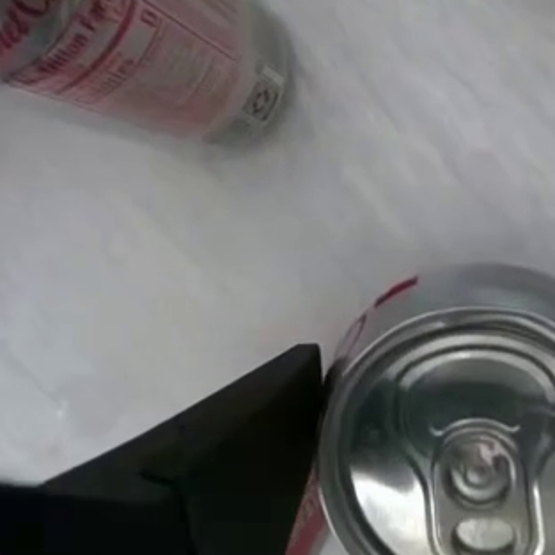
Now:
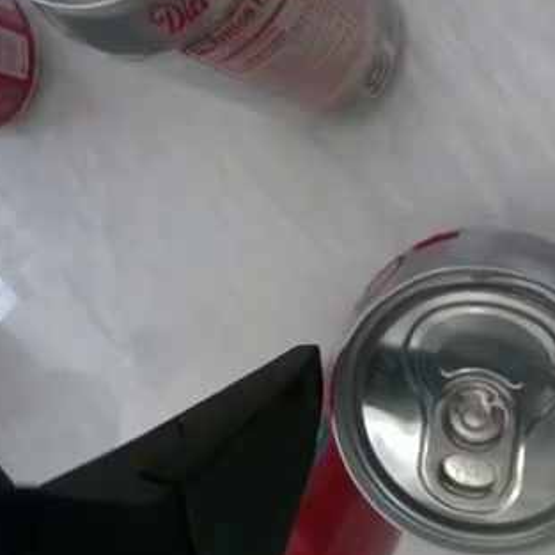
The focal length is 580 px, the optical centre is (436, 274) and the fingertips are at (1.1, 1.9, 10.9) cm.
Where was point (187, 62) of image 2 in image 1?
[16, 93]
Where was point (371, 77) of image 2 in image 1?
[256, 104]
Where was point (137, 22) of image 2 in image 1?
out of view
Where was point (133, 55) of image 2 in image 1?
out of view
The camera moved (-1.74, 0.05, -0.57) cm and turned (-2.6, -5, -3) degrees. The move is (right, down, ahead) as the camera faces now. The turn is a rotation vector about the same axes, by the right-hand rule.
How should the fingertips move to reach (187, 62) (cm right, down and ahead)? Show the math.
Match in image 1: (16, 93)
Lens distortion: small
With the camera's turn undone = (16, 93) rotated by (2.6, 5, 3) degrees = (93, 55)
Parallax in x = 93 - 187 = -94 px
Pixels from centre = 93 - 436 = -343 px
Depth = (focal length × move right - pixels from centre × move ahead) / parallax = (580 × (-1.74) - (-343) × (-0.57)) / (-94) = (-1009.2 - 195.51) / (-94) = -1204.71 / (-94) = 12.8 cm
Right of the camera = (x - centre x) × depth / focal length = (187 - 436) × 12.8 / 580 = -5.5 cm
Down from the camera = (y - centre y) × depth / focal length = (62 - 274) × 12.8 / 580 = -4.7 cm
From the fingertips = (right, down, depth) - fingertips = (-5.5, -4.7, 12.8) - (1.1, 1.9, 10.9) = (-6.6, -6.6, 1.9) cm
Would the fingertips close on that exact spot? no
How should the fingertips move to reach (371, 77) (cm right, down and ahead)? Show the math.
Match in image 1: (256, 104)
Lens distortion: small
With the camera's turn undone = (256, 104) rotated by (2.6, 5, 3) degrees = (318, 71)
Parallax in x = 318 - 371 = -53 px
Pixels from centre = 318 - 436 = -118 px
Depth = (focal length × move right - pixels from centre × move ahead) / parallax = (580 × (-1.74) - (-118) × (-0.57)) / (-53) = (-1009.2 - 67.26) / (-53) = -1076.46 / (-53) = 20.3 cm
Right of the camera = (x - centre x) × depth / focal length = (371 - 436) × 20.3 / 580 = -2.3 cm
Down from the camera = (y - centre y) × depth / focal length = (77 - 274) × 20.3 / 580 = -6.9 cm
From the fingertips = (right, down, depth) - fingertips = (-2.3, -6.9, 20.3) - (1.1, 1.9, 10.9) = (-3.4, -8.8, 9.4) cm
Would the fingertips close on that exact spot? no
